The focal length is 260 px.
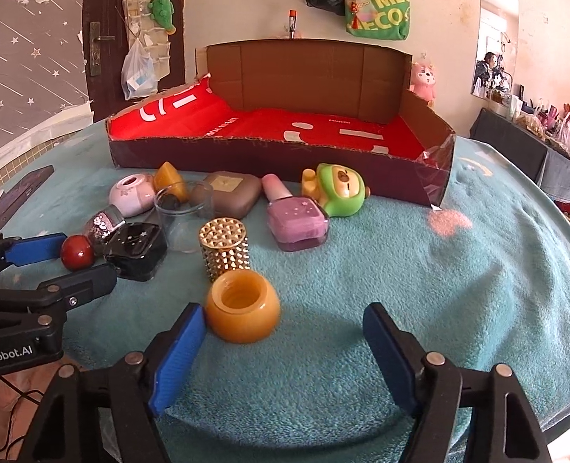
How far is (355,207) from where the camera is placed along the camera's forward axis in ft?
0.603

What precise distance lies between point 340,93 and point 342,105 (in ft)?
0.077

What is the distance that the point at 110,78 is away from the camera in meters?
0.823

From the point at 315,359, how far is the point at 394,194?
0.162 m

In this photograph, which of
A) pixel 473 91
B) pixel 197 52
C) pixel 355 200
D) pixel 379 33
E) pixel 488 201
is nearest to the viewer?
pixel 355 200

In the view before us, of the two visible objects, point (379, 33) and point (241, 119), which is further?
point (379, 33)

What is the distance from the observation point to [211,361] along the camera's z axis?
10.4cm

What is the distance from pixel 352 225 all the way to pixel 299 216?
0.154 ft

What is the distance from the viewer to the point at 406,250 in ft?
0.539

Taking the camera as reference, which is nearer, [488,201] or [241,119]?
[488,201]

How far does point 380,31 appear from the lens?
93.5cm

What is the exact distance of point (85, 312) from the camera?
0.378ft

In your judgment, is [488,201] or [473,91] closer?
[488,201]

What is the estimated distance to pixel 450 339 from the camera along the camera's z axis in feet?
0.350

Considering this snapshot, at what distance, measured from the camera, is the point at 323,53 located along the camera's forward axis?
1.161ft

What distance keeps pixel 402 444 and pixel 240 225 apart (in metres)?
0.134

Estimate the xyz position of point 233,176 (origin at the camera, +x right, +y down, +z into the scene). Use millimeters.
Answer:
(-41, -44, 204)

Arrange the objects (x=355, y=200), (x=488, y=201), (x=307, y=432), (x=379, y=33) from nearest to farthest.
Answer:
(x=307, y=432)
(x=355, y=200)
(x=488, y=201)
(x=379, y=33)

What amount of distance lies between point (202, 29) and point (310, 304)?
1727 millimetres

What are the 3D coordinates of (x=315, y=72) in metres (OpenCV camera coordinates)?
(0.052, -0.269, 0.380)

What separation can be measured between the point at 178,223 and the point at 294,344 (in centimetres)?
9.7

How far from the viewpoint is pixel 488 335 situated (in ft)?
0.331

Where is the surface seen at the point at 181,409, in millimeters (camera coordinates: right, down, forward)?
(-45, 76, 87)
